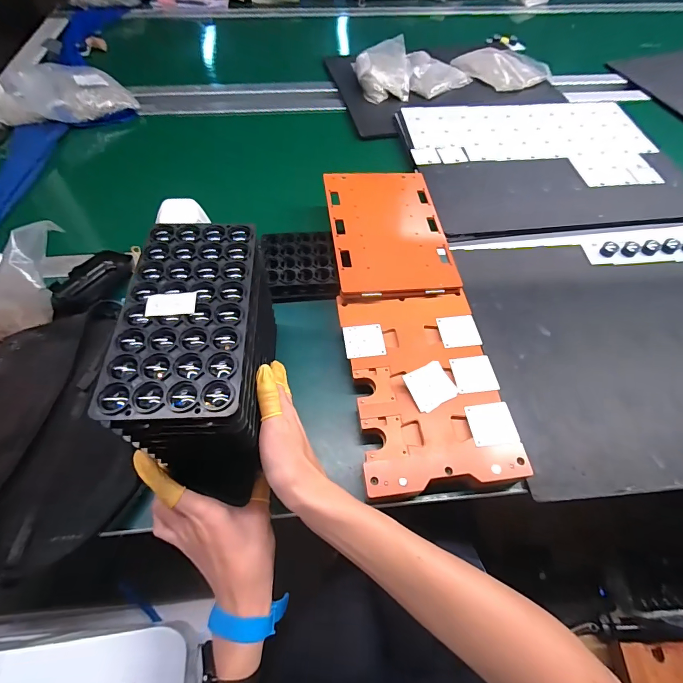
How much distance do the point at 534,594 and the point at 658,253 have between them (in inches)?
26.29

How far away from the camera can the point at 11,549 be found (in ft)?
1.13

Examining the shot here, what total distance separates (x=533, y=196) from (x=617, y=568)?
79.6 centimetres

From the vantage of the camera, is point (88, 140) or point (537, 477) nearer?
point (537, 477)

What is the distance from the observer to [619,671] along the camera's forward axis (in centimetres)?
70.6

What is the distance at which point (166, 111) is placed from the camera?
767 millimetres

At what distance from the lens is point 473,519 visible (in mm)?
783

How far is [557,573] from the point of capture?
769mm

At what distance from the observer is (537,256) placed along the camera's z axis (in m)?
0.57

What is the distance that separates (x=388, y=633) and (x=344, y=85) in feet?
3.31

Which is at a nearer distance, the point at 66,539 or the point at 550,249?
the point at 66,539

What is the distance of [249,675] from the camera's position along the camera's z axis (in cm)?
32.1

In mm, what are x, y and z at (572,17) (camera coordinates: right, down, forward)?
(684, -957, 1094)

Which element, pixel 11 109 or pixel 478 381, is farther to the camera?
pixel 11 109

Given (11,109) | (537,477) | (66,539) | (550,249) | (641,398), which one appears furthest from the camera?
(11,109)

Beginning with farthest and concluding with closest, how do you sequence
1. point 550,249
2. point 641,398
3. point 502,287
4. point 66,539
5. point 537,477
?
point 550,249
point 502,287
point 641,398
point 537,477
point 66,539

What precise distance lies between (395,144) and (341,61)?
30.0 cm

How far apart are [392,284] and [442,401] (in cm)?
16.1

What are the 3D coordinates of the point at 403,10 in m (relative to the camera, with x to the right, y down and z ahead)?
(0.184, -0.990, 1.107)

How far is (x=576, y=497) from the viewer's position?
1.266 feet

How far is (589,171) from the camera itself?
665 mm

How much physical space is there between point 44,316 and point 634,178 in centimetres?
95.1

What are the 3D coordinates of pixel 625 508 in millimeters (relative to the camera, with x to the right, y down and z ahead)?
(646, 381, 841)
